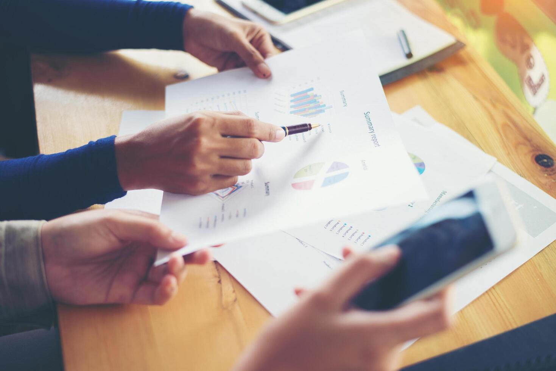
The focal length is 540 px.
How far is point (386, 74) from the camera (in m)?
0.714
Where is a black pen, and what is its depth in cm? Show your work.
Position in the image: (299, 128)
Endpoints: (283, 131), (320, 125)
Span in pixels = √((320 − 283)² + (131 − 125)²) = 37 px
Physical span ≈ 3.9 cm
Distance = focal length × physical span ÷ span in pixels = 540 × 3.9 ÷ 37 = 56.9 cm
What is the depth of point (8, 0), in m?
0.721
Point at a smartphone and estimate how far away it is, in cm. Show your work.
Position in the image: (444, 246)
Endpoints: (361, 307), (507, 202)
Span in pixels = √((507 − 361)² + (307 − 202)²) = 180 px
Physical span ≈ 13.9 cm
Distance = focal length × physical span ÷ span in pixels = 540 × 13.9 ÷ 180 = 41.7 cm
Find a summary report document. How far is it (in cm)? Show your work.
Position in the image: (298, 159)
Endpoints: (162, 213), (387, 104)
Span in pixels = √((387 − 162)² + (213 − 104)²) = 250 px
Physical span ≈ 26.4 cm
Distance = focal length × physical span ÷ span in pixels = 540 × 26.4 ÷ 250 = 57.0 cm
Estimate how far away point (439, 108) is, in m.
0.687
